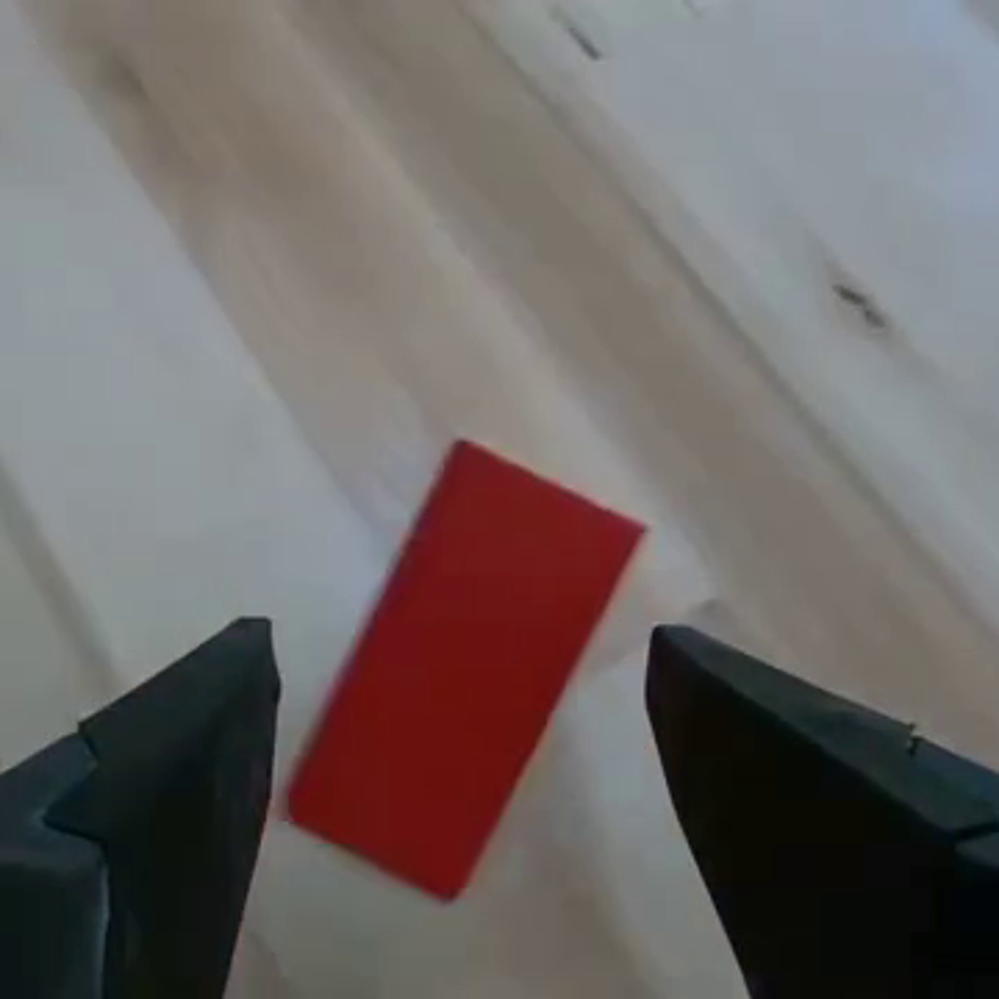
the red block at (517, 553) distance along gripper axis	2.0 cm.
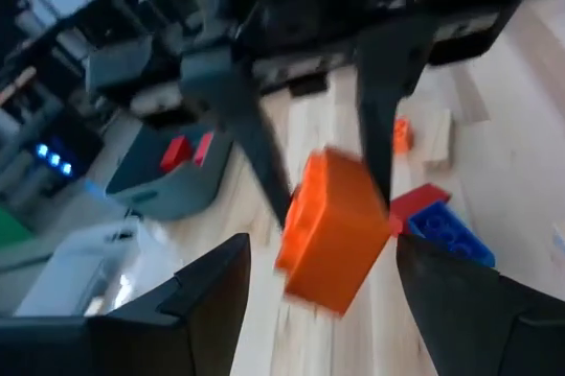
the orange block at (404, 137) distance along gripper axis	26.2 cm.
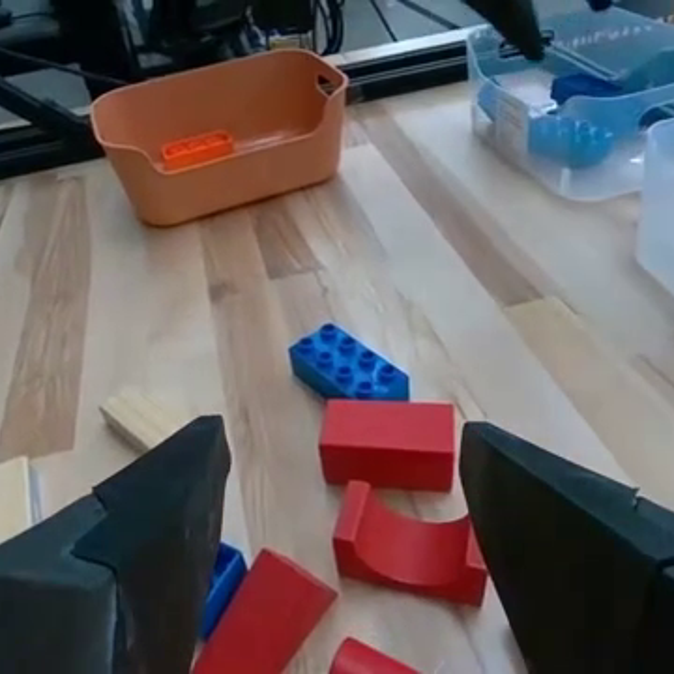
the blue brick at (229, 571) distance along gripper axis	10.2 cm.
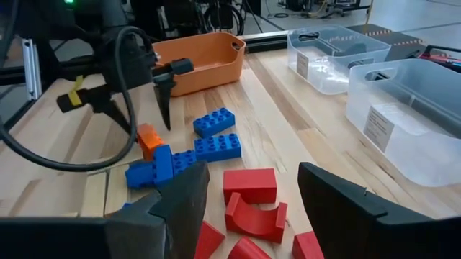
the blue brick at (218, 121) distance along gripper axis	27.1 cm.
